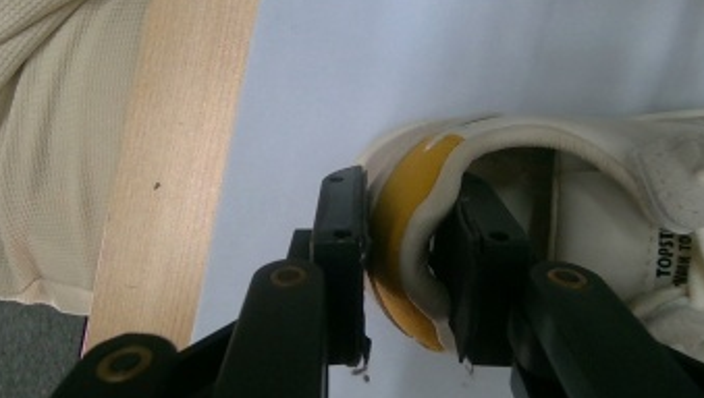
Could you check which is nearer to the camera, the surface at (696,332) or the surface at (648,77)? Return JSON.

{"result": "surface at (696,332)"}

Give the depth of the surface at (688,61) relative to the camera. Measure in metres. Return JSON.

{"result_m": 0.146}

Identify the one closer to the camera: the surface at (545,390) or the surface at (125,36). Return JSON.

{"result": "surface at (545,390)"}

